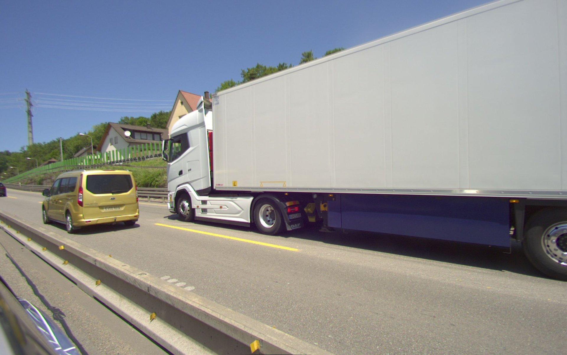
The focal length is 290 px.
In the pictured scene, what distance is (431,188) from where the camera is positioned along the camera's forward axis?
504 cm

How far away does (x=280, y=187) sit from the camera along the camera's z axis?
7.24 meters

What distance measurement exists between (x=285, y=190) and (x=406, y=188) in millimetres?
2849

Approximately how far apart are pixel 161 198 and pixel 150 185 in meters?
1.71

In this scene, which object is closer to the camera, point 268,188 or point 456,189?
point 456,189

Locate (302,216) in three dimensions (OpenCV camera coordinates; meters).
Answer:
(0.56, 0.93, 7.03)

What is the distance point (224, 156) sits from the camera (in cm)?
865

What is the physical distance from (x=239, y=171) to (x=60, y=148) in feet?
239

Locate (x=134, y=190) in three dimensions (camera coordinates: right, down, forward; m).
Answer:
(-3.77, 0.36, 7.70)

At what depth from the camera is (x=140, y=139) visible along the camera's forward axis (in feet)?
187

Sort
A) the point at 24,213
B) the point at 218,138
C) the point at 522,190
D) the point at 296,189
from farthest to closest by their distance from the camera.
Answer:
the point at 24,213, the point at 218,138, the point at 296,189, the point at 522,190

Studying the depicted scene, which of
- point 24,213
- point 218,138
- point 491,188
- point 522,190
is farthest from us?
point 24,213

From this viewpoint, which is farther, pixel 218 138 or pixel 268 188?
pixel 218 138

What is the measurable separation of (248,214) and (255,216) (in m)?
0.29

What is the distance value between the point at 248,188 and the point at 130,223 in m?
3.08

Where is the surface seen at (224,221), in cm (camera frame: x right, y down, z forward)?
(-159, 126, 859)

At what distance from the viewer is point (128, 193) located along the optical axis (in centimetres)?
757

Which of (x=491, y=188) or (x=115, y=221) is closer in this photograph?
(x=491, y=188)

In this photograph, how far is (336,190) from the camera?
242 inches

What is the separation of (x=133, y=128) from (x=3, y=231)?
57.7 m

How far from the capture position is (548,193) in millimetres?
4024

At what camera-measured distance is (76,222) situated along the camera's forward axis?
780cm

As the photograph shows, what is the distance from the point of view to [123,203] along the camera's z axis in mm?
7372
